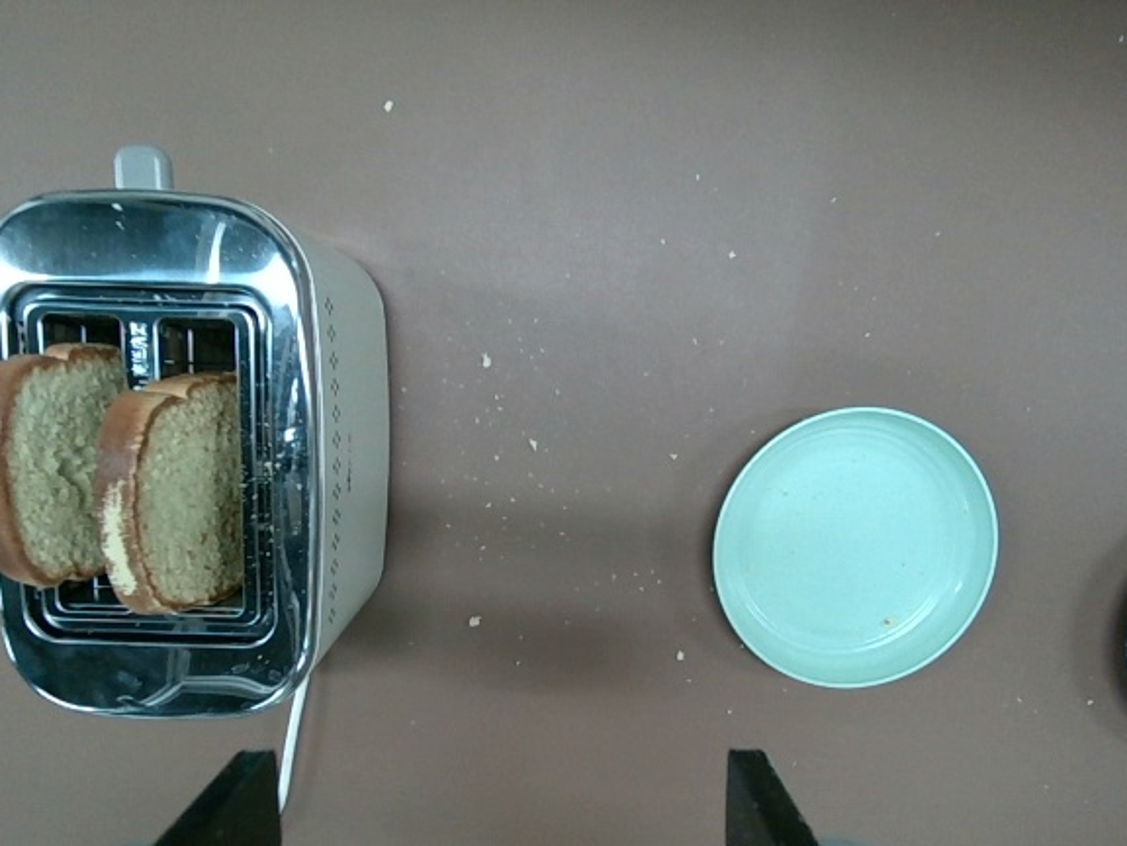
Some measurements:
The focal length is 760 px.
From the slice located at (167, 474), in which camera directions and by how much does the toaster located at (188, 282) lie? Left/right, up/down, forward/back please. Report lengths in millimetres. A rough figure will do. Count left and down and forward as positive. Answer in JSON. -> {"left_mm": -3, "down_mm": -85, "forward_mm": 13}
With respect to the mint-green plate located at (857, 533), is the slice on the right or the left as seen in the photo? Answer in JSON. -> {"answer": "left"}
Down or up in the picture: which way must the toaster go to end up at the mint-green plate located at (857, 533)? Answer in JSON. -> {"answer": "down"}
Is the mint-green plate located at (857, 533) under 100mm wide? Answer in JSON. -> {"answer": false}
